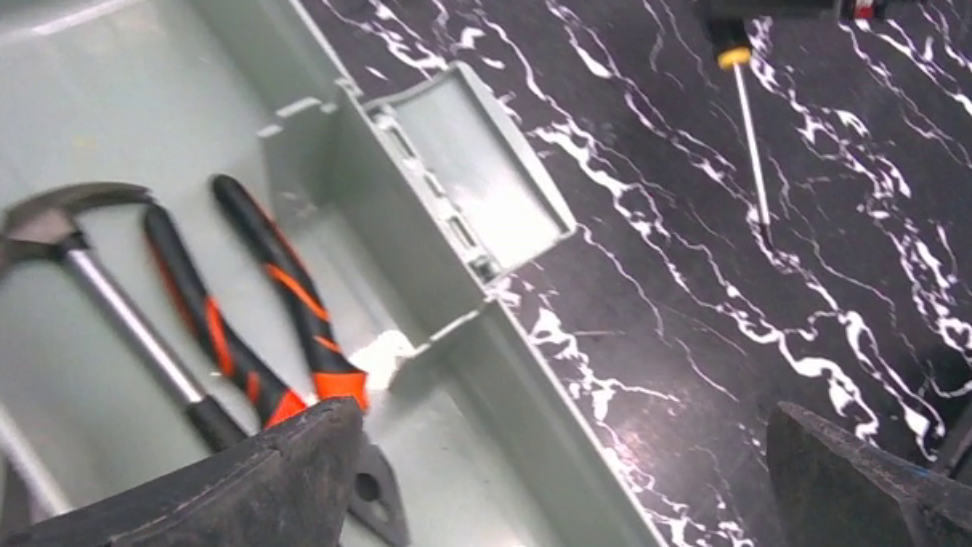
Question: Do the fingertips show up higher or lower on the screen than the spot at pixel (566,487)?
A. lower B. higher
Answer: B

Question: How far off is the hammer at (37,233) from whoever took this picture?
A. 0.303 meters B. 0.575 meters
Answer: A

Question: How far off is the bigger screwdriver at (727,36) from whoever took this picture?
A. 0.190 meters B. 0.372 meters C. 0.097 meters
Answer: B

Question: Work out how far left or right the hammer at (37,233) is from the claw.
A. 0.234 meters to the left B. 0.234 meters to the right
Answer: A

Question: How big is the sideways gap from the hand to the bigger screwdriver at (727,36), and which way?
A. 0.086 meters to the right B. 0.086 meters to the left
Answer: A

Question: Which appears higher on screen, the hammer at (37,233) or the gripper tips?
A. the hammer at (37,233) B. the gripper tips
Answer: A

